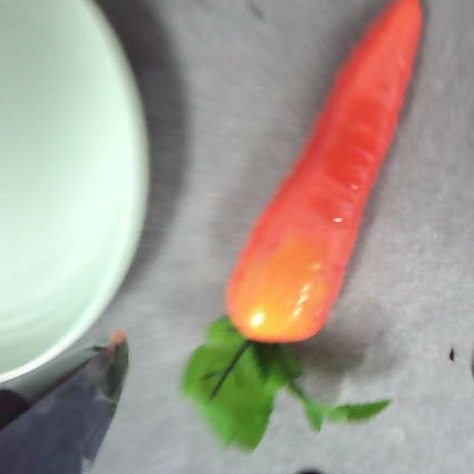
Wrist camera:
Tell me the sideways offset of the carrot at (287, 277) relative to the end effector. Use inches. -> Roughly 0.2 inches left.
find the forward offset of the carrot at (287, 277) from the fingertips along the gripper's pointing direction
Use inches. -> 2.0 inches from the fingertips.
